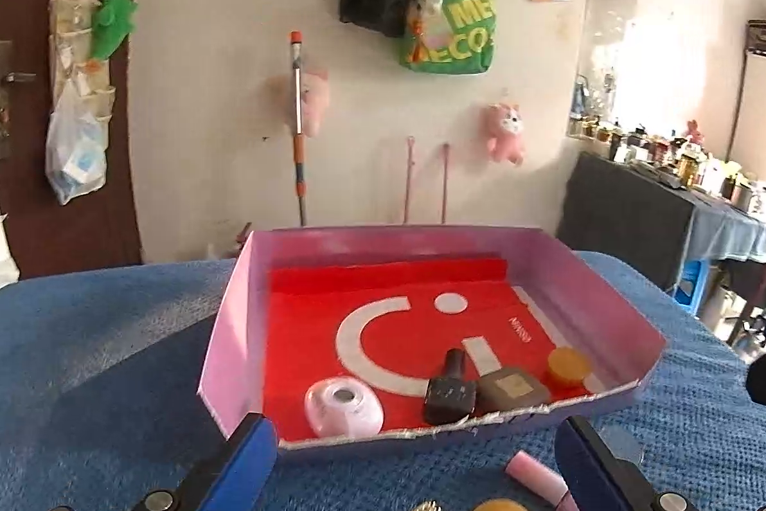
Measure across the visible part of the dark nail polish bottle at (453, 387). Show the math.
Real size ≈ 3.4 cm
Edges: (428, 384), (475, 391)
Size in the image = √((475 − 428)² + (391 − 384)²) = 48 px
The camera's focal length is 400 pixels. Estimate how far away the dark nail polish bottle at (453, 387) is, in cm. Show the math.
Distance = focal length × real size ÷ size in the image = 400 × 3.4 ÷ 48 = 28.3 cm
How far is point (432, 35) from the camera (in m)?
1.042
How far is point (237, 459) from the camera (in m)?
0.086
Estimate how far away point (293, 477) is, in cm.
21.9
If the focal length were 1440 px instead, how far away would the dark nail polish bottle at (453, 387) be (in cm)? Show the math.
Distance = focal length × real size ÷ size in the image = 1440 × 3.4 ÷ 48 = 102.0 cm
